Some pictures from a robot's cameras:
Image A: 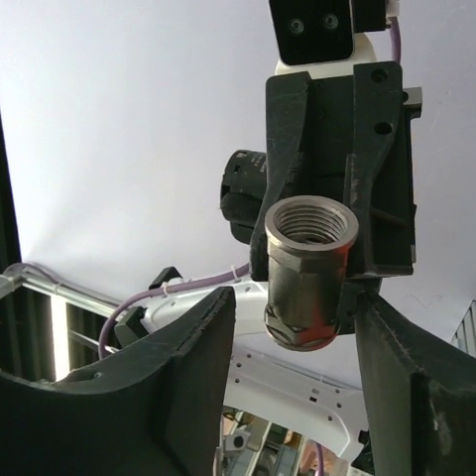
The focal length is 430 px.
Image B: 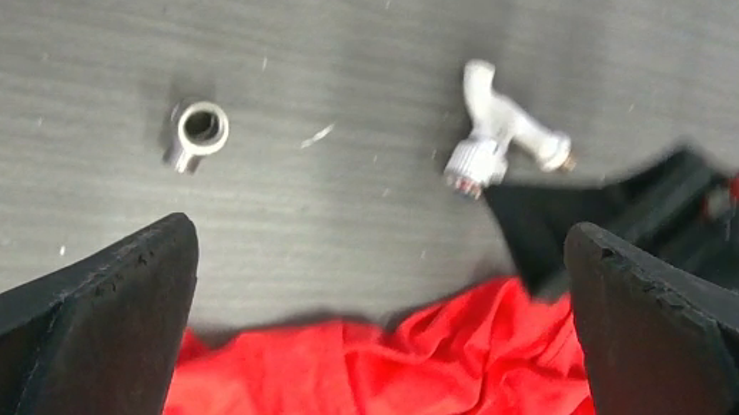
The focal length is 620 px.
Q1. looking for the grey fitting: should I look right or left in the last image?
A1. Left.

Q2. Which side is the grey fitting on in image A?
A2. Right.

